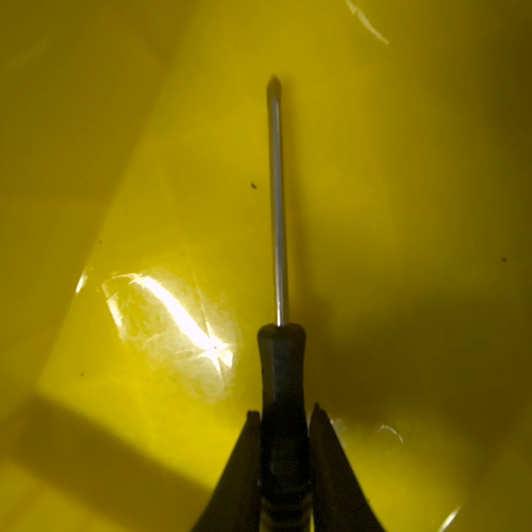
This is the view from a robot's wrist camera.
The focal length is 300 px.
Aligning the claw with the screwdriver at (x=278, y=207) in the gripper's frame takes 0.01 m left and 0.06 m up.
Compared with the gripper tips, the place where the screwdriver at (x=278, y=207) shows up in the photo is higher.
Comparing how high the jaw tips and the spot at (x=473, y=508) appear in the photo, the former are higher.
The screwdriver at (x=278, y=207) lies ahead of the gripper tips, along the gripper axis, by 0.03 m.
